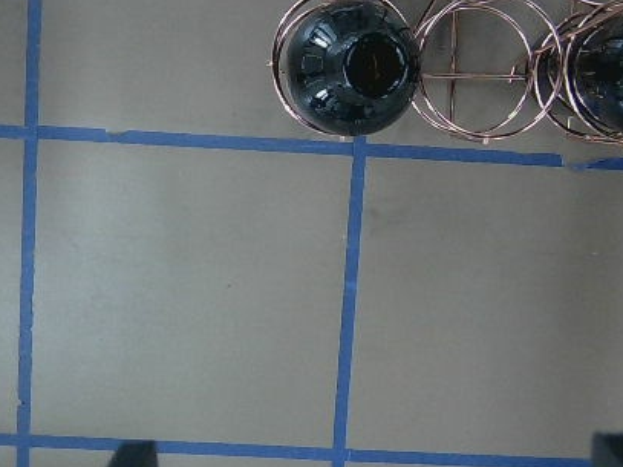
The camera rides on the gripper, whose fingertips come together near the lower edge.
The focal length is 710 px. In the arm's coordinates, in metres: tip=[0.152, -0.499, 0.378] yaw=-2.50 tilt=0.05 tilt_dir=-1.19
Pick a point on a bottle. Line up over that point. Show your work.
Bottle: at (352, 52)
Spot straight below the gripper: (328, 249)
Error right in the picture ≈ 0.005 m
Error up in the picture ≈ 0.107 m
Picture right, in the arm's axes = (cos(yaw), sin(yaw)) = (cos(-2.50), sin(-2.50)) = (-0.801, -0.598)
Picture up, in the arm's axes = (-sin(yaw), cos(yaw)) = (0.598, -0.801)
Move = error right · picture right + error up · picture up = 0.005 · (-0.801, -0.598) + 0.107 · (0.598, -0.801) = (0.060, -0.089) m
Target = tip + move = (0.152, -0.499) + (0.060, -0.089) = (0.212, -0.588) m
Length of the move = √(0.060² + (-0.089)²) = 0.107 m
Lined up before the move (within 0.02 m)? 0.107 ≥ 0.02, so no
